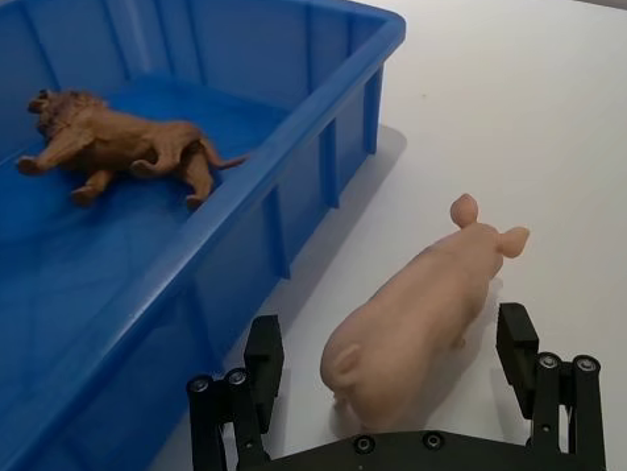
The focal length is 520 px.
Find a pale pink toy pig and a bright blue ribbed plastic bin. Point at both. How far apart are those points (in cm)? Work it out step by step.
Pale pink toy pig: at (416, 325), depth ≈ 14.7 cm
Bright blue ribbed plastic bin: at (303, 180), depth ≈ 20.9 cm
Difference in the image plane ≈ 5.9 cm
Depth difference = 20.9 − 14.7 = 6.2 cm
Total distance = √(difference in the image plane² + depth difference²) = √(5.9² + 6.2²) = 8.6 cm
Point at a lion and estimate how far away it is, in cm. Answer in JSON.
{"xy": [120, 145], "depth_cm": 23.6}
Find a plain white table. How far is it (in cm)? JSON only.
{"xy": [615, 139], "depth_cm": 31.4}
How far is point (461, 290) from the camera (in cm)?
16.1
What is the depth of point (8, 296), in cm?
20.6
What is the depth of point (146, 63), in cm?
32.1
